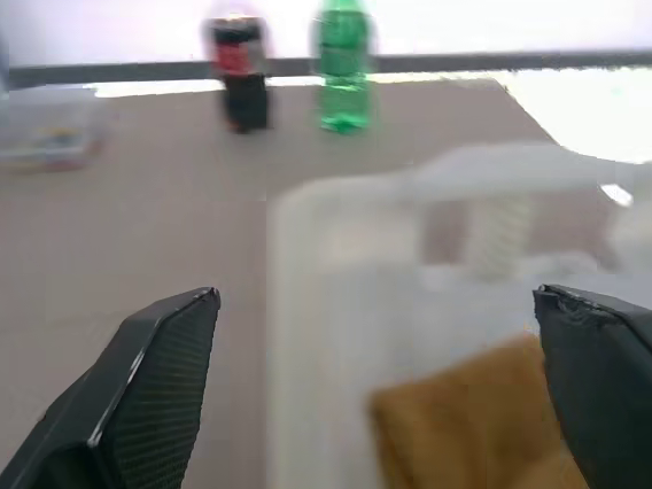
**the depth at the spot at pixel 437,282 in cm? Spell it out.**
twenty-six centimetres

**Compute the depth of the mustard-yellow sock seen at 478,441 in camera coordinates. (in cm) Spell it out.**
seventeen centimetres

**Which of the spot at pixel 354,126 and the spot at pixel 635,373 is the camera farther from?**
the spot at pixel 354,126

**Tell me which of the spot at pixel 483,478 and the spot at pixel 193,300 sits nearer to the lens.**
the spot at pixel 193,300

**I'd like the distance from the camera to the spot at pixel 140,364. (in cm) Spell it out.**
seven centimetres

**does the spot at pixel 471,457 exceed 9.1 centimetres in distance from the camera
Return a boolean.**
true

